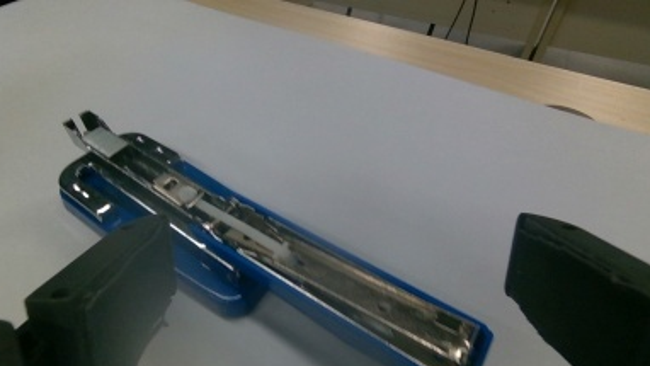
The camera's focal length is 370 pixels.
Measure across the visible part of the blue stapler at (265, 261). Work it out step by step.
Real size ≈ 4.7 cm
Endpoints: (235, 316), (288, 221)
Size in the image = √((288 − 235)² + (316 − 221)²) = 109 px
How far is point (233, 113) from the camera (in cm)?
25.4
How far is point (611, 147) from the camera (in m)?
0.217
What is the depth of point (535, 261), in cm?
8.3
